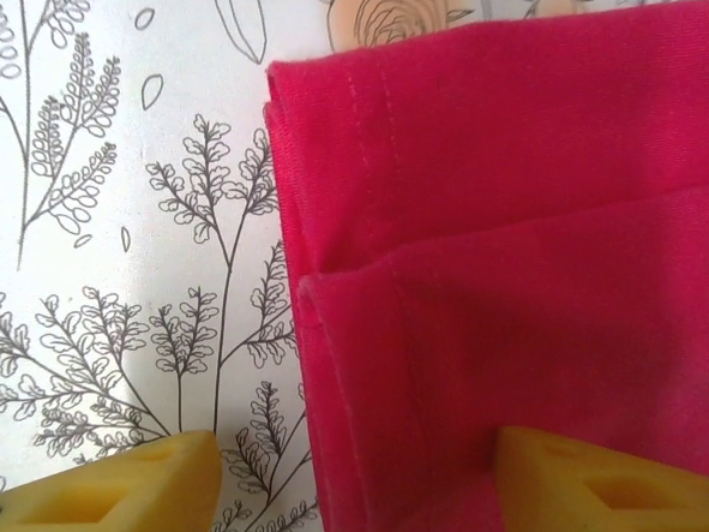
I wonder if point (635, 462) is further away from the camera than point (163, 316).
no
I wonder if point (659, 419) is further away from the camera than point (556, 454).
yes
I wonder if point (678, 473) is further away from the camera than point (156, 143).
no
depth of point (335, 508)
9.0 cm
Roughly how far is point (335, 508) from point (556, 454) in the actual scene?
4.3 cm
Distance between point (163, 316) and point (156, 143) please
3.5 cm
